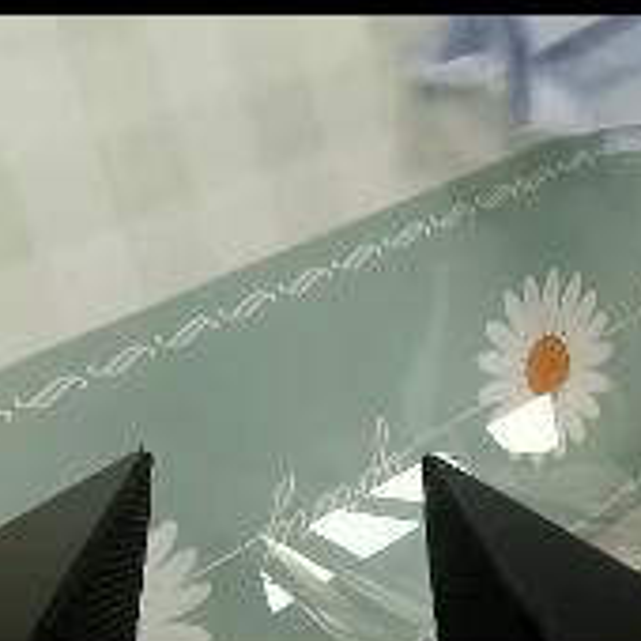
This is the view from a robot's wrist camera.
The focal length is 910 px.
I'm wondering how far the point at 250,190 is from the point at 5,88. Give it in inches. 4.7 in
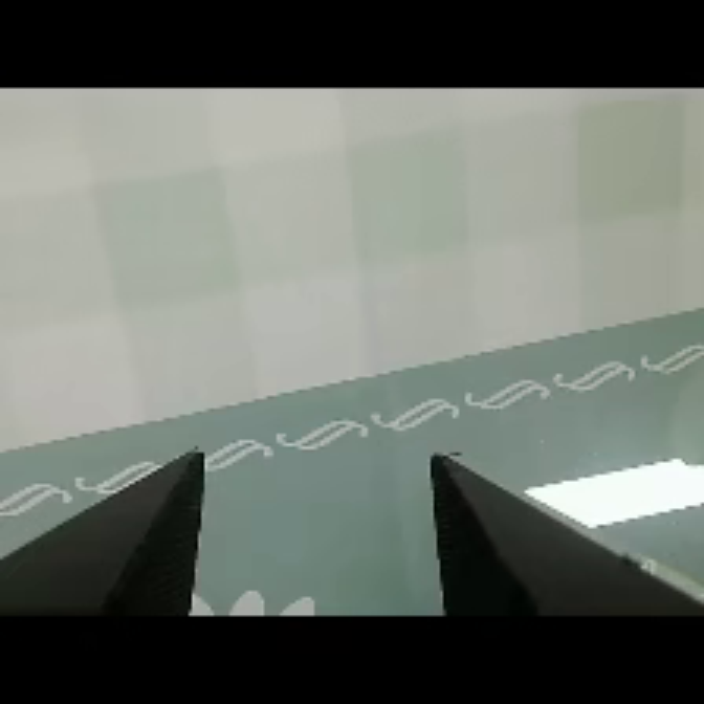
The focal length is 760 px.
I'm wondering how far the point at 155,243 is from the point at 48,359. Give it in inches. 2.0 in
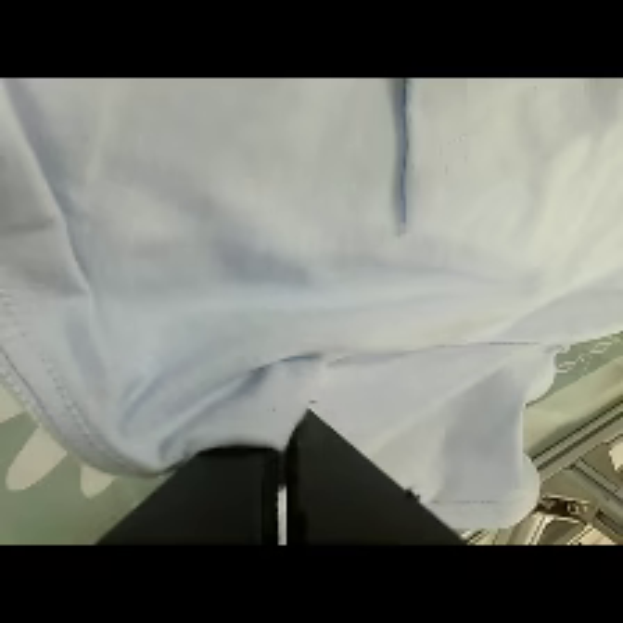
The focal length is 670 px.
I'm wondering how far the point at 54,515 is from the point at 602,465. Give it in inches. 13.2 in
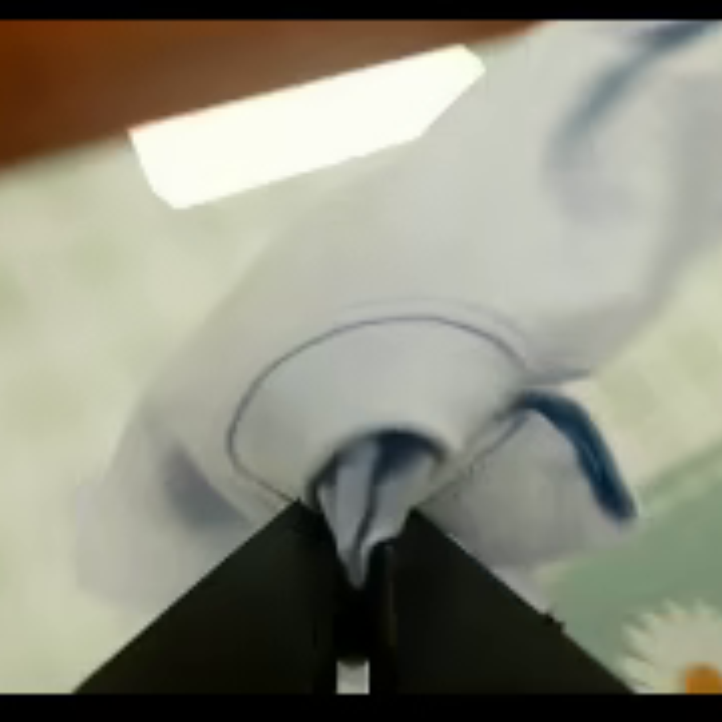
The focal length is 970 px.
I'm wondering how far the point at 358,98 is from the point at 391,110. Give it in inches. 1.1 in
